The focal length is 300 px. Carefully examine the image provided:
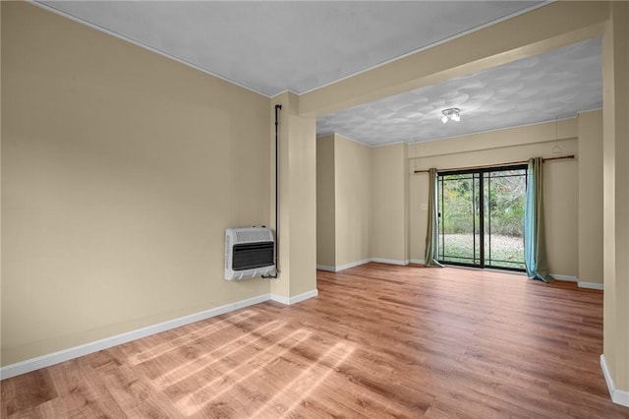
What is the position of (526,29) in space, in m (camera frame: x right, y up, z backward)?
(1.70, 1.44, -2.42)

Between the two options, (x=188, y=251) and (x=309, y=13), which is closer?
(x=309, y=13)

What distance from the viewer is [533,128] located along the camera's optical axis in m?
5.46

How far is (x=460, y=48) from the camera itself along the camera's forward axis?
273 centimetres

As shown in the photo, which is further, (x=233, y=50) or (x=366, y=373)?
(x=233, y=50)

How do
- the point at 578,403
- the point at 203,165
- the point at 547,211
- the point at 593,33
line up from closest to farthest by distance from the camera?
the point at 578,403
the point at 593,33
the point at 203,165
the point at 547,211

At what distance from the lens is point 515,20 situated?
2.46 metres

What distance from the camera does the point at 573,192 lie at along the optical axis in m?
5.19

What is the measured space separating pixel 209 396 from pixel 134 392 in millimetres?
521

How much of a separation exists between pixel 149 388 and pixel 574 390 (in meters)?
2.89

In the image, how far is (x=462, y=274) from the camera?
578cm

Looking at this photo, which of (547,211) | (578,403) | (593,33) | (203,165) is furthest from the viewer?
(547,211)

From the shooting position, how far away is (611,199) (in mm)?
2041

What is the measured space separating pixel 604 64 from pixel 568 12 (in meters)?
0.47

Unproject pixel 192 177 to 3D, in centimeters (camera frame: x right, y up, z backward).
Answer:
(-133, 35, -328)

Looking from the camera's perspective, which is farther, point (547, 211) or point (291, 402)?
point (547, 211)

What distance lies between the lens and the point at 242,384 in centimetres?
213

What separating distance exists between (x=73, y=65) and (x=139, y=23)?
0.65 meters

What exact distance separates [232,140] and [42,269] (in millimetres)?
2176

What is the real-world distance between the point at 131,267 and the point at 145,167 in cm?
95

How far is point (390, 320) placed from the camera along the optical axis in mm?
3395

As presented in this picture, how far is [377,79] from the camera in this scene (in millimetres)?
3287

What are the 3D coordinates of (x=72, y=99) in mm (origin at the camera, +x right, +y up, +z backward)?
(-2009, 909, -2504)
